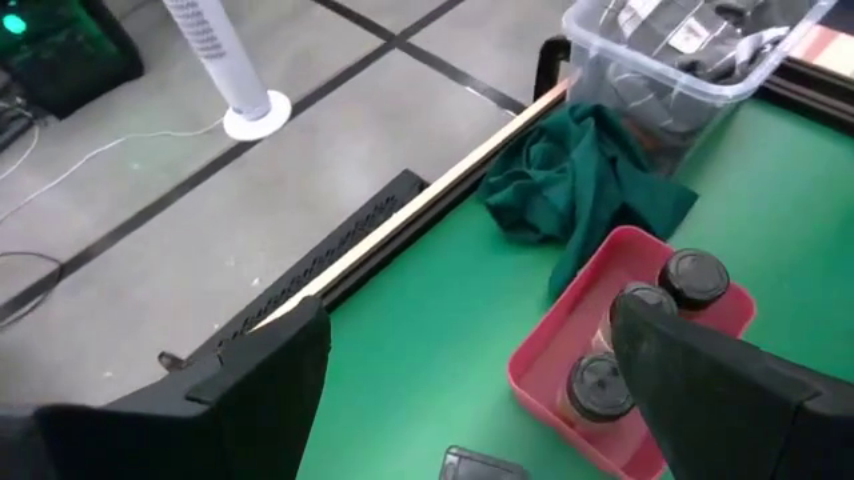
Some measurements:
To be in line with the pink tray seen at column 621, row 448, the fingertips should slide 5.8in to the right.
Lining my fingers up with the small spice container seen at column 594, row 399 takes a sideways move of 3.8in to the right.
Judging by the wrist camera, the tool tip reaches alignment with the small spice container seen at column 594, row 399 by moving down.
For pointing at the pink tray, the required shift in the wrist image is down.
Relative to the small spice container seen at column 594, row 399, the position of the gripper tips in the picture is higher.
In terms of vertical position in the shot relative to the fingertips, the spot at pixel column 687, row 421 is further down.
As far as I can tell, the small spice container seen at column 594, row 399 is 11.2in from the camera.
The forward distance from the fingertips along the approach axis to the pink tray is 7.2in.
